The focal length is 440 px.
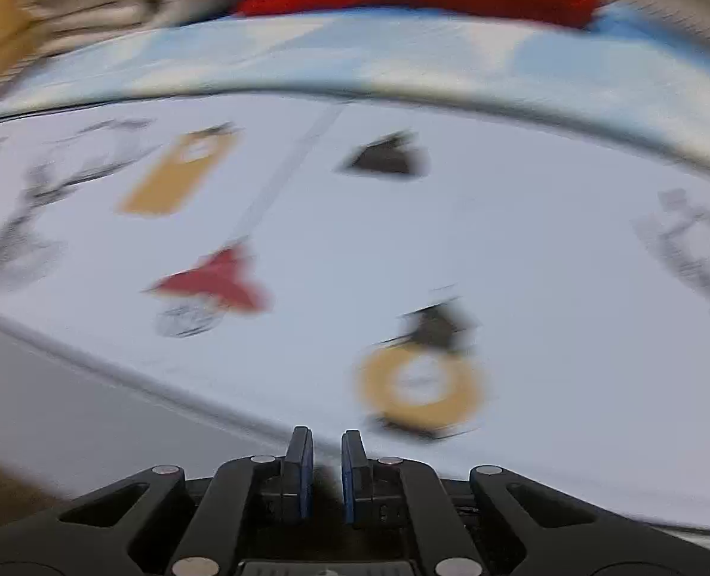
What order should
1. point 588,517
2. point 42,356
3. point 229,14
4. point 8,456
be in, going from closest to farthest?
point 588,517, point 8,456, point 42,356, point 229,14

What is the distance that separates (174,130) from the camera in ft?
1.45

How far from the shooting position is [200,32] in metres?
0.66

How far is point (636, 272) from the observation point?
0.28m

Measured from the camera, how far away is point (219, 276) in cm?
29.5

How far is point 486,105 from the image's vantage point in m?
0.42

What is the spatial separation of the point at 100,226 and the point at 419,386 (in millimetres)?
303

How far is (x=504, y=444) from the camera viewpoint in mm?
209

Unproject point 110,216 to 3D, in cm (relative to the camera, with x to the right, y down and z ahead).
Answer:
(-21.7, -6.9, 35.5)

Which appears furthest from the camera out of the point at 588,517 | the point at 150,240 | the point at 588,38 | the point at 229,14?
the point at 229,14

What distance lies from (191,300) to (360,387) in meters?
0.13

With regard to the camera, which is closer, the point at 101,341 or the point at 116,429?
the point at 116,429

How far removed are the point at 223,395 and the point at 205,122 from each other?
0.33 metres

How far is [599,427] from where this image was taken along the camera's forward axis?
20.9 centimetres

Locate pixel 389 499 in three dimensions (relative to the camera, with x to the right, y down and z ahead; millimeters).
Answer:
(8, 44, 86)

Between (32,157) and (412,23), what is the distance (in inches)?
22.33

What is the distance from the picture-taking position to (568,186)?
341 millimetres

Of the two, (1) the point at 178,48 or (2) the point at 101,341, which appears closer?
(2) the point at 101,341

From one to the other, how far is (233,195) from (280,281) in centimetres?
11.0

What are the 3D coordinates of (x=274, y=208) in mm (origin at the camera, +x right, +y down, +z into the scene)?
(-61, -62, 338)

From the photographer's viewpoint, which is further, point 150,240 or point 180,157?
point 180,157

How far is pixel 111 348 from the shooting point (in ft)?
0.86

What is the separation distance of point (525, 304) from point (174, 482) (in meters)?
0.24
